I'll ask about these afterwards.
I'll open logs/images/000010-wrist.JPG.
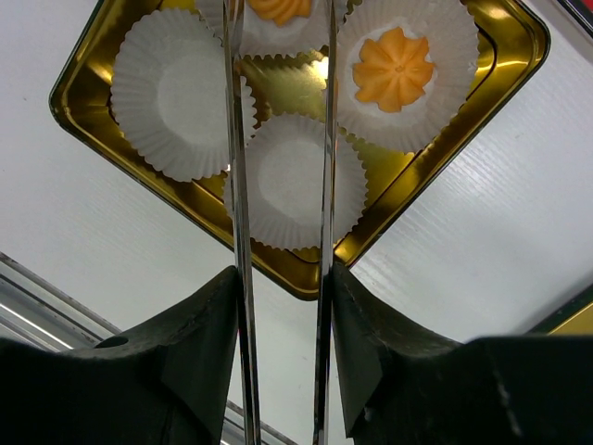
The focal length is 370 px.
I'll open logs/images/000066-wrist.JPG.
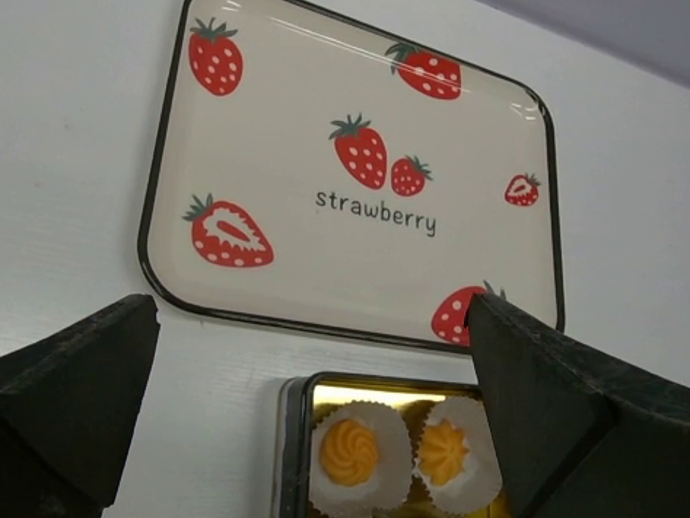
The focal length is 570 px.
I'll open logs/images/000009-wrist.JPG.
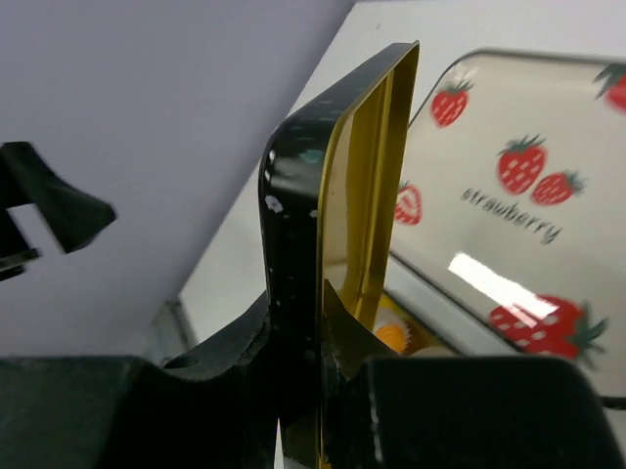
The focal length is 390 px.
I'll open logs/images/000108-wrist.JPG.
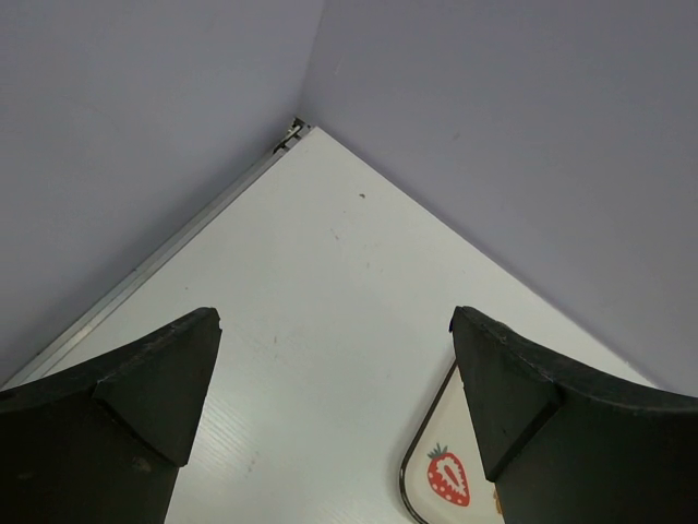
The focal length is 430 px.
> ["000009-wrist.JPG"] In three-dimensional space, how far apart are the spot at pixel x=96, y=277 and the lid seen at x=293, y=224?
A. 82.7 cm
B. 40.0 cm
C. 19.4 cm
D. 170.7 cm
A.
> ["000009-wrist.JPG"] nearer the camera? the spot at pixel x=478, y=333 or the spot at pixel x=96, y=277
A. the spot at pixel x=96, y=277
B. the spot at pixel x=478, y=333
B.
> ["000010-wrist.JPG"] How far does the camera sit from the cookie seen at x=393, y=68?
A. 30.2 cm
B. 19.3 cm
B.
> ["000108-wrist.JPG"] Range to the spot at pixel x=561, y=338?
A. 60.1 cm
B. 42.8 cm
A.
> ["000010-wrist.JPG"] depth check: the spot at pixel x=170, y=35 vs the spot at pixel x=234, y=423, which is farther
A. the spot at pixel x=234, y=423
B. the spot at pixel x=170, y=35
A.
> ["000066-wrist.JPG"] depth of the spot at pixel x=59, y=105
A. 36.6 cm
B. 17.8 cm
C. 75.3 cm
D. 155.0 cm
A.
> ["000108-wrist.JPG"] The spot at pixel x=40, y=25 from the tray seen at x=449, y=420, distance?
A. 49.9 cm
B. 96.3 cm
A.
